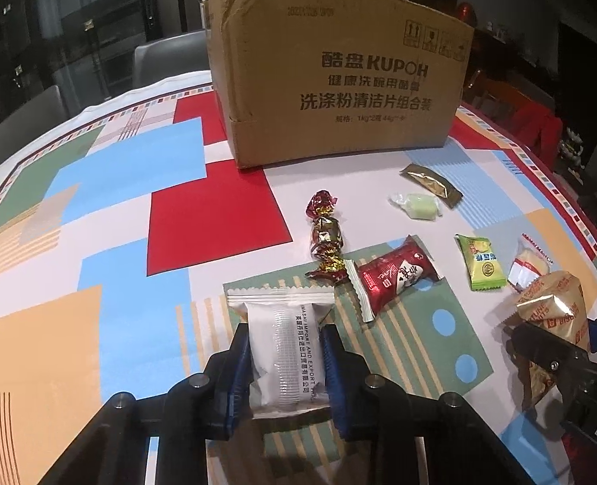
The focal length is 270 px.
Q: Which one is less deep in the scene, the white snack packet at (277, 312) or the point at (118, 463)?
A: the point at (118, 463)
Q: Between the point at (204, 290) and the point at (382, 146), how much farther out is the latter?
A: 0.092 m
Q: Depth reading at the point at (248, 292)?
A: 0.118 m
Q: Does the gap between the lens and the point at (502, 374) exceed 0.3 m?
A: no
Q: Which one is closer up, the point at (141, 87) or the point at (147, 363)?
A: the point at (147, 363)
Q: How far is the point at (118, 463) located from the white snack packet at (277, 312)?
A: 0.082 m
